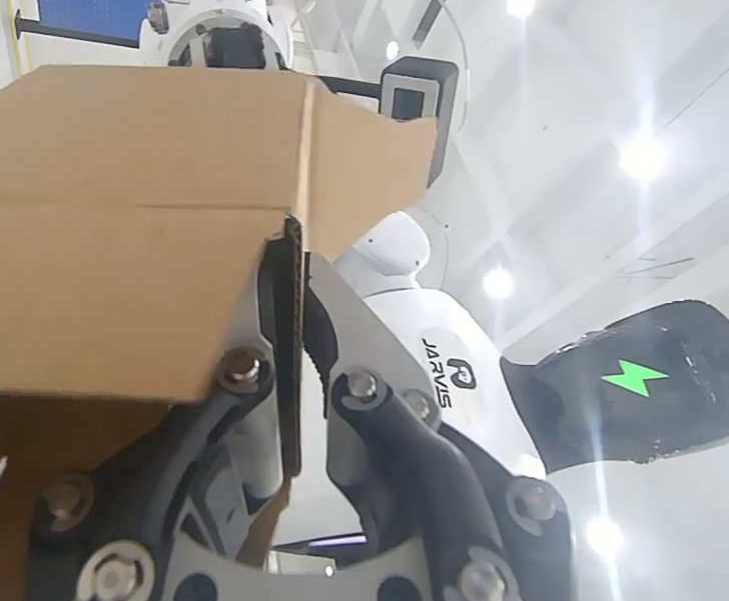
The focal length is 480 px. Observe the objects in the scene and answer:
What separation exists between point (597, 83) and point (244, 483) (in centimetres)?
527.1

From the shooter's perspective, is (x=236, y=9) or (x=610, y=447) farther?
(x=610, y=447)

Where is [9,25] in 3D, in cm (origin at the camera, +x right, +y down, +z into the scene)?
(-208.2, -162.2, 240.0)

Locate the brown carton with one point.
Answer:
(18, 245)

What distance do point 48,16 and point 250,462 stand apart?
143.27 inches

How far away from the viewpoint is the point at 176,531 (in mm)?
67

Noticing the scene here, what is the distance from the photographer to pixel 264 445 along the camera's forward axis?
0.092 meters

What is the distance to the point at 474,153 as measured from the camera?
5414 millimetres

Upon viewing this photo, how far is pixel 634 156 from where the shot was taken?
4.426 metres

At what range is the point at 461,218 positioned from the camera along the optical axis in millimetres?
5539

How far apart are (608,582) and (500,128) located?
430.4 centimetres

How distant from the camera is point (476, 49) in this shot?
17.163ft

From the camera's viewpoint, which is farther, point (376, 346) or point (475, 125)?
point (475, 125)

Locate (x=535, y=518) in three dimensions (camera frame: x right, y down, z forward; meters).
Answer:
(0.025, 0.032, 0.076)

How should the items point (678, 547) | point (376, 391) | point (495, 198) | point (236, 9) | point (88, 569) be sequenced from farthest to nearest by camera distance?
point (495, 198) → point (678, 547) → point (236, 9) → point (376, 391) → point (88, 569)

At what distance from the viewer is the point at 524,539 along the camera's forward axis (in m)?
0.073

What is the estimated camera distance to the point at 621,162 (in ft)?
14.765

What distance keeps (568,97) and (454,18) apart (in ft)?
5.788
